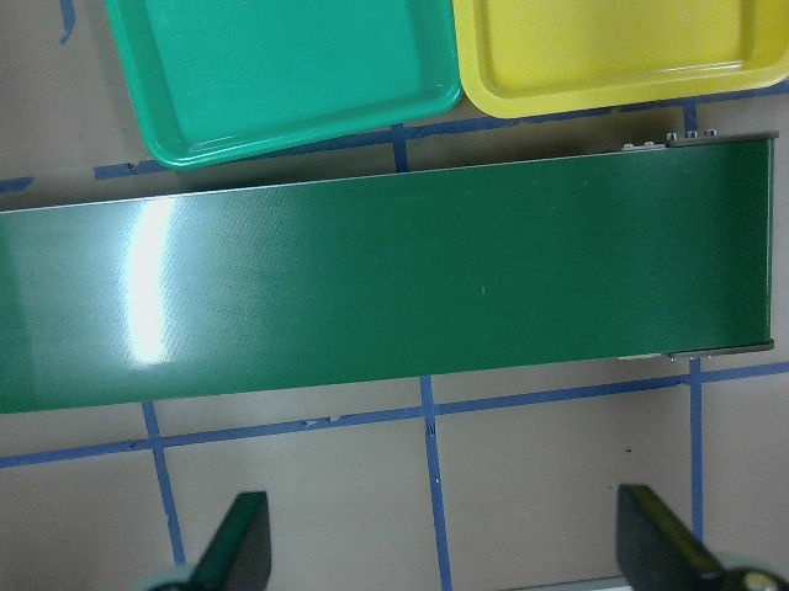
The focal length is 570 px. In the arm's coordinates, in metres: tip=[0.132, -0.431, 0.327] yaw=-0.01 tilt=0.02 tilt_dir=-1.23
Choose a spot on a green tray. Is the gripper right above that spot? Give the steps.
Green tray: at (234, 80)
Spot straight below the gripper: (412, 329)
Gap right in the picture ~ -0.136 m
Gap up in the picture ~ 0.192 m
Picture right, in the arm's axes = (cos(yaw), sin(yaw)) = (cos(-0.01), sin(-0.01)) = (1.000, -0.010)
Picture up, in the arm's axes = (-sin(yaw), cos(yaw)) = (0.010, 1.000)
Move = gap right * picture right + gap up * picture up = -0.136 * (1.000, -0.010) + 0.192 * (0.010, 1.000) = (-0.134, 0.193) m
New position = tip + move = (0.132, -0.431) + (-0.134, 0.193) = (-0.002, -0.238) m
Distance to move = sqrt((-0.134)**2 + 0.193**2) = 0.235 m
Lined up (within 0.02 m)? 0.235 >= 0.02, so no
